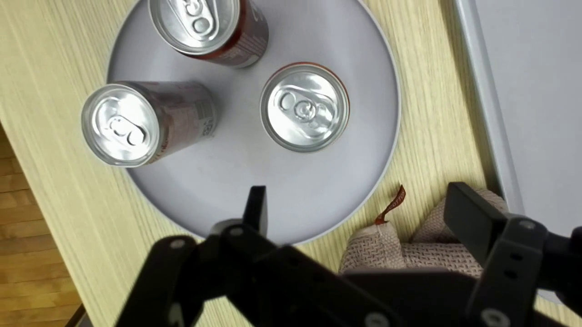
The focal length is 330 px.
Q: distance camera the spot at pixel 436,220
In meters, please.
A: 0.305 m
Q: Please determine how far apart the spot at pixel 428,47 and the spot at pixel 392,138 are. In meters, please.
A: 0.084 m
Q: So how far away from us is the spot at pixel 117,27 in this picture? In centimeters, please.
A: 30.3 cm
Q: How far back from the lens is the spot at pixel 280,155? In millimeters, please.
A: 315 mm
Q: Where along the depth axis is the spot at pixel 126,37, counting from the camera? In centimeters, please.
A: 29.1 cm
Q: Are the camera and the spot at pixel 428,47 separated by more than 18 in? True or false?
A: false
